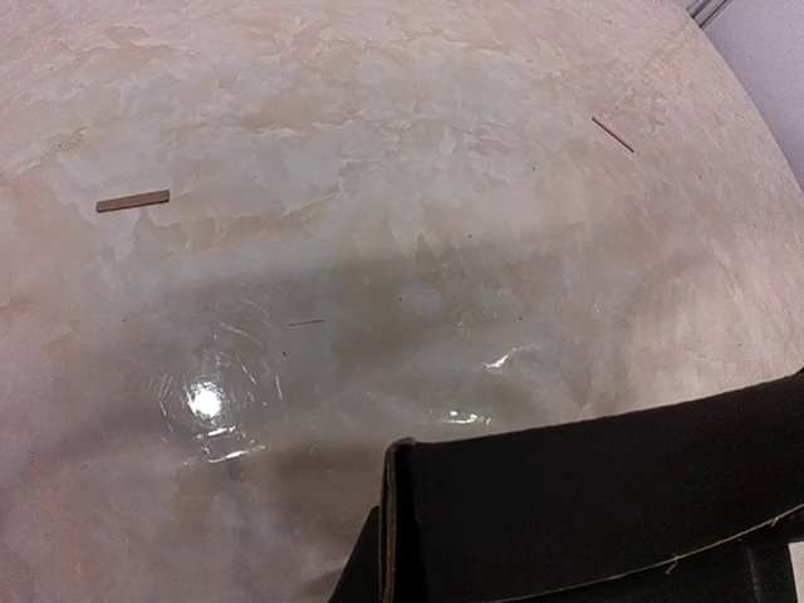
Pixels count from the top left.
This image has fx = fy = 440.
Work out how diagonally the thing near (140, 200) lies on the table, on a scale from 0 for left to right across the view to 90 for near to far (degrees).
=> 16°
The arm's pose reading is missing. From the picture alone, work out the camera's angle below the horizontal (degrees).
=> 64°
